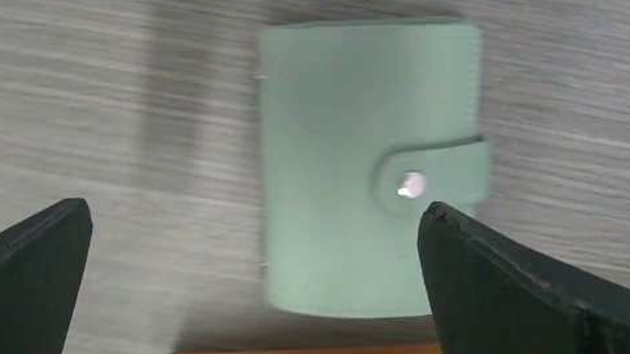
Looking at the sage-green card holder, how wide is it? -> 8.0 centimetres
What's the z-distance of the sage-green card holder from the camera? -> 19.5 centimetres
